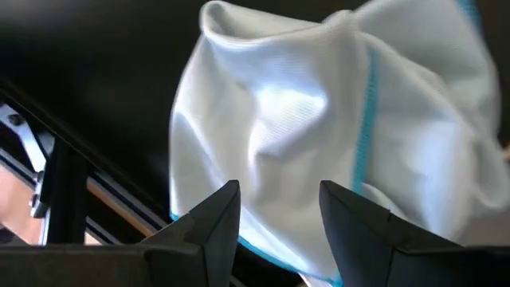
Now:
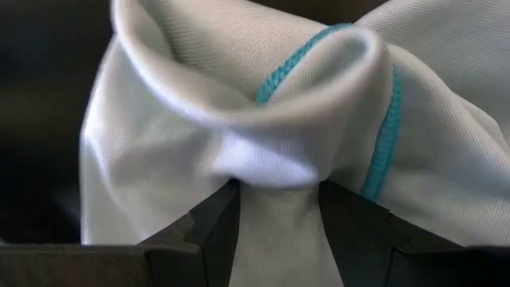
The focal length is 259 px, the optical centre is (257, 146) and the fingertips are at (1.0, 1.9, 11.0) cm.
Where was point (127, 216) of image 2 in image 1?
[210, 166]
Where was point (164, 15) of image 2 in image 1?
[226, 24]
